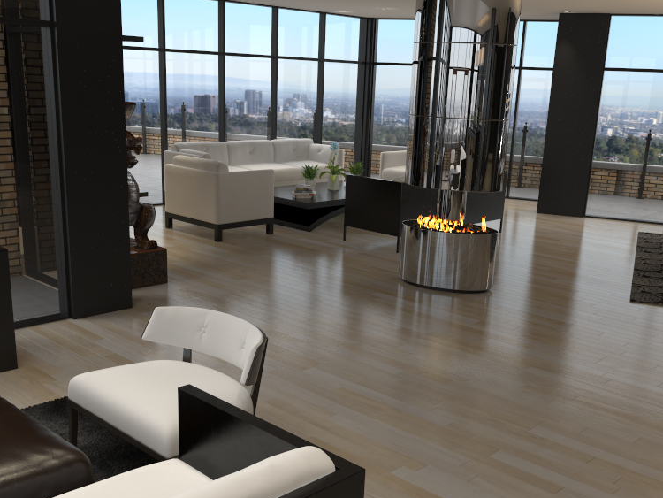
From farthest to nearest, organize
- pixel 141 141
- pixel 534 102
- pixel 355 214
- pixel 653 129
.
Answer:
pixel 534 102 > pixel 653 129 > pixel 355 214 > pixel 141 141

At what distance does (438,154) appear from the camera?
6665 millimetres

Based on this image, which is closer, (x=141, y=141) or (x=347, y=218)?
(x=141, y=141)

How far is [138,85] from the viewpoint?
10.4m

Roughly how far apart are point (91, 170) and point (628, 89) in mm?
7904

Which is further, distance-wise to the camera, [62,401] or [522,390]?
[522,390]

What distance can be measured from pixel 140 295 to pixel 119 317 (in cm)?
61

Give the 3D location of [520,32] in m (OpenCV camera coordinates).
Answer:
(2.92, -3.33, 12.36)

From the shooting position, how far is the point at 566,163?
11164 mm

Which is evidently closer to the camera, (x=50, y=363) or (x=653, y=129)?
(x=50, y=363)

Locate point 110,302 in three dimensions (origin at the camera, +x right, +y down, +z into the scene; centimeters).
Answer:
(-167, 40, 588)

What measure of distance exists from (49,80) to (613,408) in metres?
4.19

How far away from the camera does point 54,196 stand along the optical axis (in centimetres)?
555

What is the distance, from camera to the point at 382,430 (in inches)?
159

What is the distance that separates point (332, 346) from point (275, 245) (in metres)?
3.32

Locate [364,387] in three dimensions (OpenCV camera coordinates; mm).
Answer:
(198, 829, 4610)

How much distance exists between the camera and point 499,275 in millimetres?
7551

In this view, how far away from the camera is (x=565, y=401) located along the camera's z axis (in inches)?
178

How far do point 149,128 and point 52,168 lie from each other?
17.1ft

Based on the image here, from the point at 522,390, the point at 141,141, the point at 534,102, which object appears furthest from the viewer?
the point at 534,102

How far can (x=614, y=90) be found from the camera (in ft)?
35.7

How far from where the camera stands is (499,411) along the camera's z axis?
14.2ft

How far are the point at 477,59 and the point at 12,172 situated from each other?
3.63m
